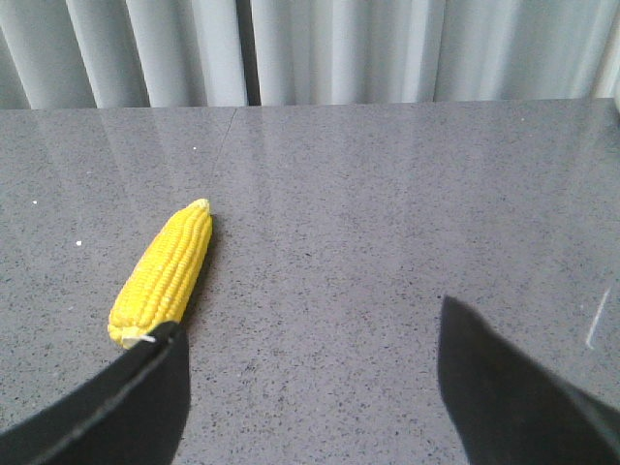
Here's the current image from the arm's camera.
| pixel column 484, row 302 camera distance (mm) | 399 |
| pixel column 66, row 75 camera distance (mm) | 745 |
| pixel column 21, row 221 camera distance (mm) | 510 |
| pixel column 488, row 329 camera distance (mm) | 102 |
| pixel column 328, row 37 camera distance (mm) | 687 |
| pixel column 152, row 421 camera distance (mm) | 92 |
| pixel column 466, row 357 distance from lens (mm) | 99 |
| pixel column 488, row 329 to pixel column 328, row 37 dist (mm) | 652 |
